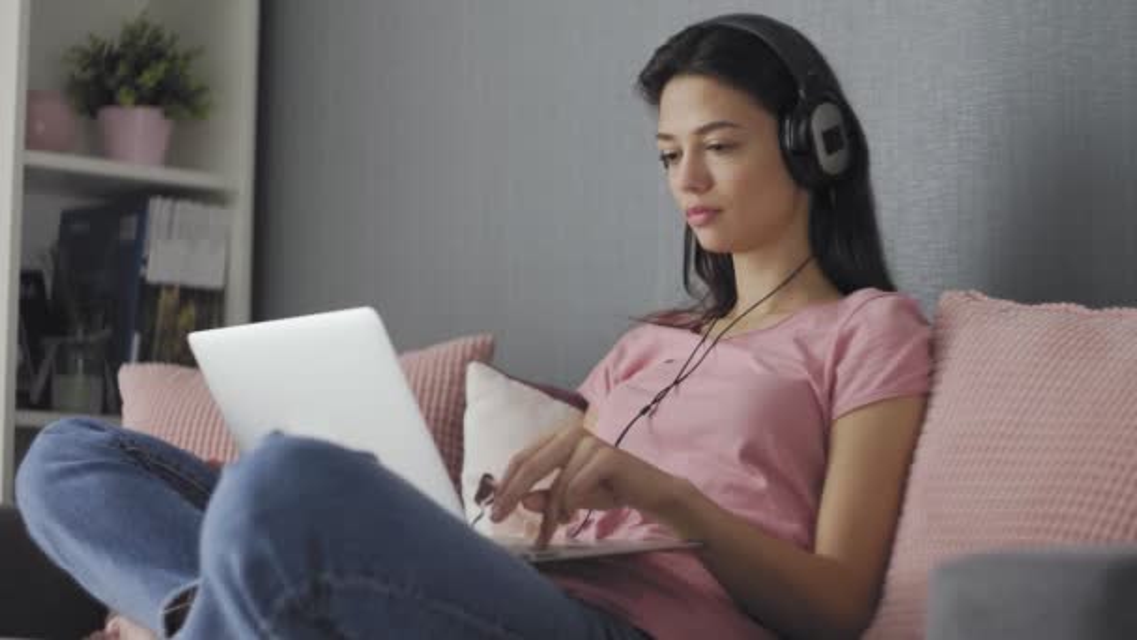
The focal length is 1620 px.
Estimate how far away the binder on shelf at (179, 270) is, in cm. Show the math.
Edges: (191, 200), (174, 363)
Actual size ≈ 29.3 cm
Size in pixels = √((191 - 174)² + (363 - 200)²) = 164 px
Distance = focal length × actual size / size in pixels = 1620 × 29.3 / 164 = 289.4 cm
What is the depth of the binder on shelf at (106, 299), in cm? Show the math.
Edges: (121, 199), (110, 379)
Actual size ≈ 32.1 cm
Size in pixels = √((121 - 110)² + (379 - 199)²) = 180 px
Distance = focal length × actual size / size in pixels = 1620 × 32.1 / 180 = 288.9 cm
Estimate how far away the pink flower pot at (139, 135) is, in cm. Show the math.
Edges: (99, 126), (172, 126)
Actual size ≈ 13.2 cm
Size in pixels = 172 - 99 = 73 px
Distance = focal length × actual size / size in pixels = 1620 × 13.2 / 73 = 292.9 cm
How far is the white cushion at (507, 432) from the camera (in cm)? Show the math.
Edges: (507, 375), (508, 543)
Actual size ≈ 19.4 cm
Size in pixels = √((508 - 507)² + (543 - 375)²) = 168 px
Distance = focal length × actual size / size in pixels = 1620 × 19.4 / 168 = 187.1 cm
